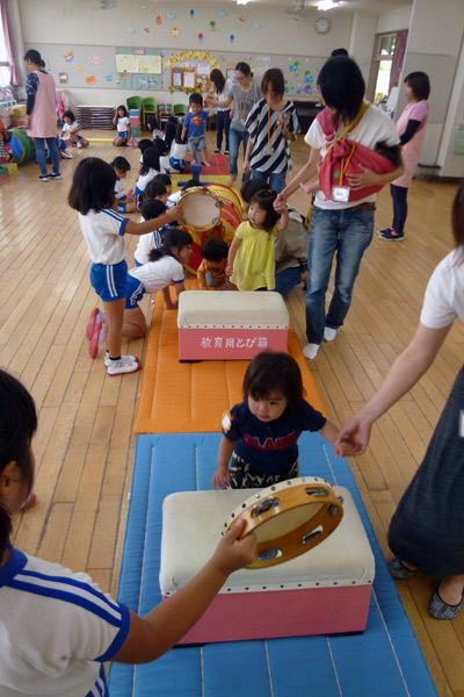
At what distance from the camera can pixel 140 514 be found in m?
2.07

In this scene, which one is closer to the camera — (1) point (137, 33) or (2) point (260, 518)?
(2) point (260, 518)

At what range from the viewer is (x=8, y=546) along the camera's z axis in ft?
2.40

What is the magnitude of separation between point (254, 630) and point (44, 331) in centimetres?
263

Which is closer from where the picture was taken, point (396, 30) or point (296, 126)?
point (296, 126)

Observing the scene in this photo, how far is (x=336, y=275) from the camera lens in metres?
3.24

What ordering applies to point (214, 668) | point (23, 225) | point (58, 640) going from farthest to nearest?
point (23, 225) → point (214, 668) → point (58, 640)

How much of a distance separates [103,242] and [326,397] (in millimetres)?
1590

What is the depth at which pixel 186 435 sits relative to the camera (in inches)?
99.3

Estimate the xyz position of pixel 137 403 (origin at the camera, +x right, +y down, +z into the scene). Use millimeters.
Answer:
(-557, 325, 2852)

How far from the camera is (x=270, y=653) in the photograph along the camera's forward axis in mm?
1614

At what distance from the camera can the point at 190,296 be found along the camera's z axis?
321 centimetres

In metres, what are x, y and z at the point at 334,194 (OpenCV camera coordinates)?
(0.59, -0.89, 2.80)

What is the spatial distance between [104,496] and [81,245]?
3.71 metres

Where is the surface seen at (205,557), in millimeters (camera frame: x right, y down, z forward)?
(-81, 647, 1505)

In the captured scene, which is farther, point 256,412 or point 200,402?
point 200,402

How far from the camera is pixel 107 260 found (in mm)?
2691

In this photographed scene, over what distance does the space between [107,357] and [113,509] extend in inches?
47.7

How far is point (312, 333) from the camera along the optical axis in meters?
3.37

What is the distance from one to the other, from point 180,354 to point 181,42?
12.4 m

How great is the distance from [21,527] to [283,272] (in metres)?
2.82

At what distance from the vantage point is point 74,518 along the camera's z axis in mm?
2113

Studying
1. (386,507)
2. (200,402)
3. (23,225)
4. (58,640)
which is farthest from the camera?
(23,225)
